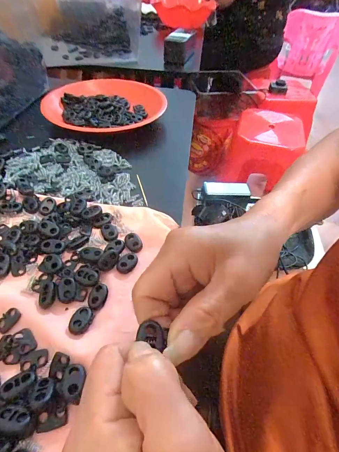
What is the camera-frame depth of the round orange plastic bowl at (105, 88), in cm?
42.8
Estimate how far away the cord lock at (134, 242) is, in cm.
25.2
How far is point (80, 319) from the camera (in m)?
0.196
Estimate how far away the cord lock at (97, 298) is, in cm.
21.3
